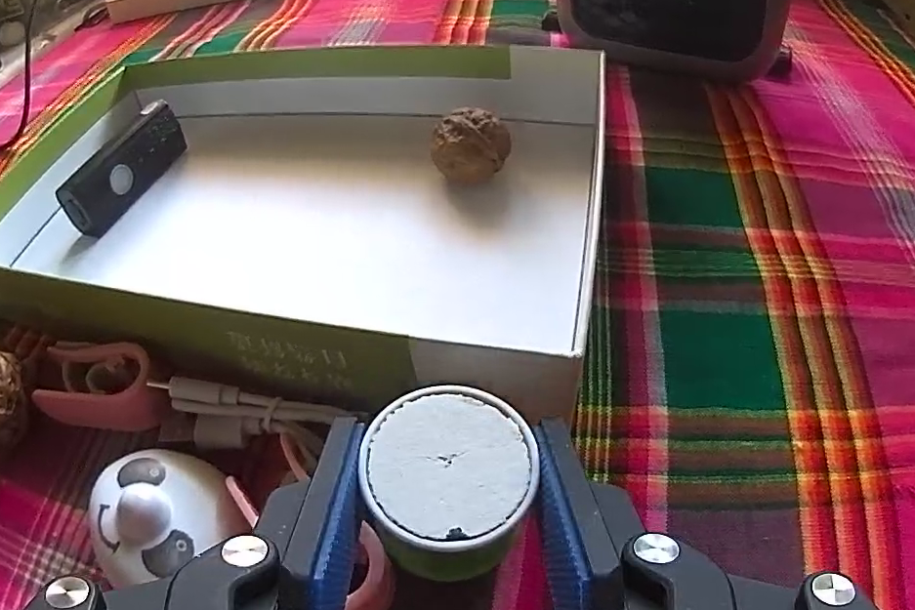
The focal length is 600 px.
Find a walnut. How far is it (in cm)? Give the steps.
Location: (471, 142)
Edge pixels: (432, 145), (511, 145)
Apparent size = 511 - 432 = 79 px
Real size: about 2.8 cm
Depth = focal length * real size / apparent size = 600 * 2.8 / 79 = 21.3 cm
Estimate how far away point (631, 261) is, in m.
0.189
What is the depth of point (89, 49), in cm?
42.2
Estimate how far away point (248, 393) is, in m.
0.154
